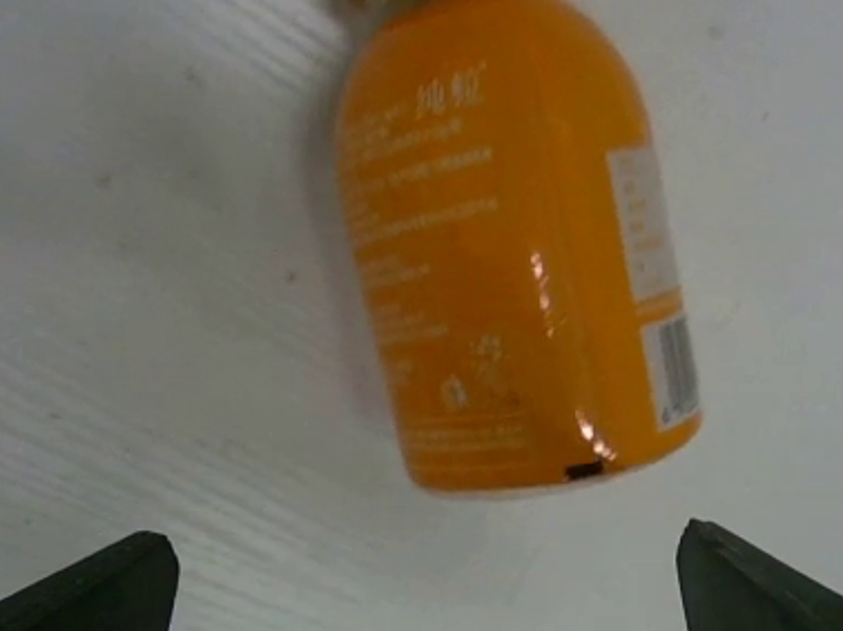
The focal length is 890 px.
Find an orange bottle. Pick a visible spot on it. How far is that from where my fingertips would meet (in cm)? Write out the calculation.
Where the fingertips would meet: at (423, 548), depth ≈ 14.9 cm
Orange bottle: at (507, 228), depth ≈ 15.4 cm
Forward = object depth - fingertip depth = 15.4 - 14.9 = 0.5 cm
Right of the fingertips ≈ 1.4 cm
Down from the fingertips ≈ -5.5 cm
Distance = √(forward² + right² + down²) = √(0.5² + 1.4² + (-5.5)²) = 5.7 cm
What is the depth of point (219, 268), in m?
0.20
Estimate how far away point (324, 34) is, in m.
0.19
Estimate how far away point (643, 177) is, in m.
0.16
